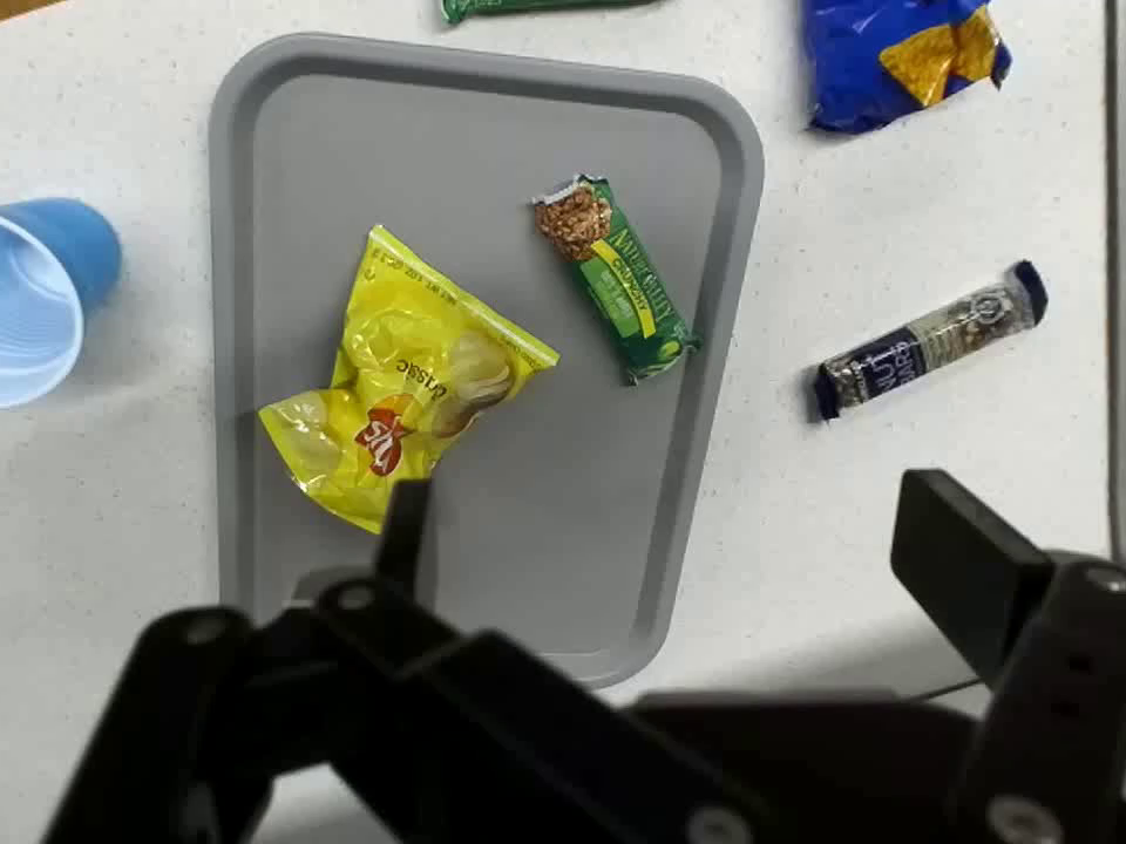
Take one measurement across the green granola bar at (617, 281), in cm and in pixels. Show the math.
Physical size ~ 12.5 cm
Edge pixels: (561, 186), (668, 367)
Size in pixels = sqrt((668 - 561)**2 + (367 - 186)**2) = 210 px
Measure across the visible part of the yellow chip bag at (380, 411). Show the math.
Physical size ~ 14.5 cm
Edge pixels: (317, 501), (466, 293)
Size in pixels = sqrt((466 - 317)**2 + (501 - 293)**2) = 256 px
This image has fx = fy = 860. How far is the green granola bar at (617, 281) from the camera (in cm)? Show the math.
Distance = focal length * physical size / size in pixels = 860 * 12.5 / 210 = 51.2 cm
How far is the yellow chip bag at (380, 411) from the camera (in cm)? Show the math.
Distance = focal length * physical size / size in pixels = 860 * 14.5 / 256 = 48.7 cm
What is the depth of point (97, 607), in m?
0.568
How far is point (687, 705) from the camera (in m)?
0.094
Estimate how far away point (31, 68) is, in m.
0.443
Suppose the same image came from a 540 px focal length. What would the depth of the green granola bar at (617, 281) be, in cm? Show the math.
Distance = focal length * physical size / size in pixels = 540 * 12.5 / 210 = 32.1 cm
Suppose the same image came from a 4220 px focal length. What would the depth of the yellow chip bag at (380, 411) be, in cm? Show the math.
Distance = focal length * physical size / size in pixels = 4220 * 14.5 / 256 = 239.0 cm
